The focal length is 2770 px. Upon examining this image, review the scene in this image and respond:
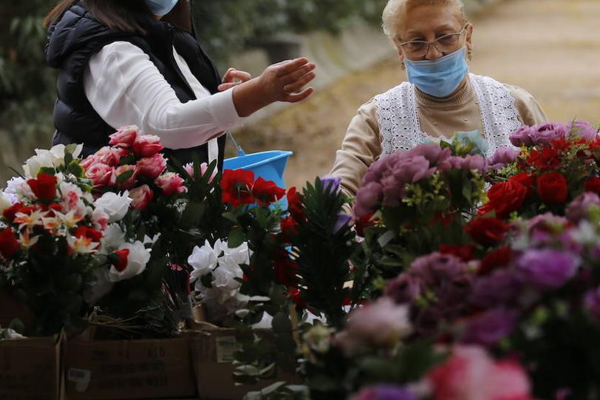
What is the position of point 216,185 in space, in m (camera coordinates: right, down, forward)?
(-0.21, -0.04, 7.08)

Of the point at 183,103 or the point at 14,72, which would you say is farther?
the point at 14,72

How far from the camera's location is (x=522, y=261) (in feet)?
13.6

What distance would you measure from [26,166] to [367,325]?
273 cm

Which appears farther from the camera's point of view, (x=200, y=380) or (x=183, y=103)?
(x=183, y=103)

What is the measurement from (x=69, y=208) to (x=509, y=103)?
8.14ft

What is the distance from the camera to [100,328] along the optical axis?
22.0 feet

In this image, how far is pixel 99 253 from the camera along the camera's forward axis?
255 inches

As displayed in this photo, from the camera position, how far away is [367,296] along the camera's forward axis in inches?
256

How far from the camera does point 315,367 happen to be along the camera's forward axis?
4783mm

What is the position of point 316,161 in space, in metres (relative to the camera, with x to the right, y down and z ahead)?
(0.14, -0.33, 23.83)

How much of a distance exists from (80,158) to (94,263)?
3.05 feet

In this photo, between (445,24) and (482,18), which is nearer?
(445,24)

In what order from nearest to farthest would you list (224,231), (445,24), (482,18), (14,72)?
(224,231) < (445,24) < (14,72) < (482,18)

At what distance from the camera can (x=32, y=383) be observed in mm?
6044

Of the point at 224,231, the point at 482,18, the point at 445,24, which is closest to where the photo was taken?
the point at 224,231

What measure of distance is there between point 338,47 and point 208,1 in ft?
50.2

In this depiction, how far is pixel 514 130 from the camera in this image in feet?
27.0

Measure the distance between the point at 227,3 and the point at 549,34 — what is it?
3217cm

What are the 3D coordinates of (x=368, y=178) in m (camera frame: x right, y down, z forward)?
(0.15, -0.05, 6.19)

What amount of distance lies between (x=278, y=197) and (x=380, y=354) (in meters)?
2.90

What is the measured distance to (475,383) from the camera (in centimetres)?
338

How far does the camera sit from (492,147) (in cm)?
830
